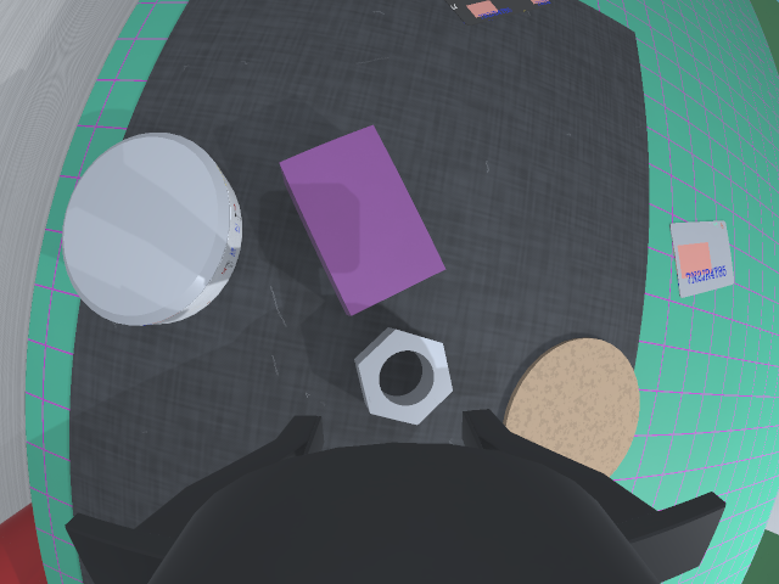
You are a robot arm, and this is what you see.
Gripper frame: the block's up/down offset from the tool axis, in cm? Reply in plain English.
=> Looks like 6.8 cm up.
Gripper frame: the can's up/down offset from the tool axis, in cm? Reply in plain English.
=> Looks like 6.5 cm up.
Gripper frame: the card located at column 701, row 257's up/down offset from the tool axis, in cm? Reply in plain English.
=> Looks like 5.6 cm up.
Gripper frame: the spot at pixel column 752, row 489's up/down offset from the tool axis, in cm? Reply in plain English.
=> Looks like 17.8 cm down.
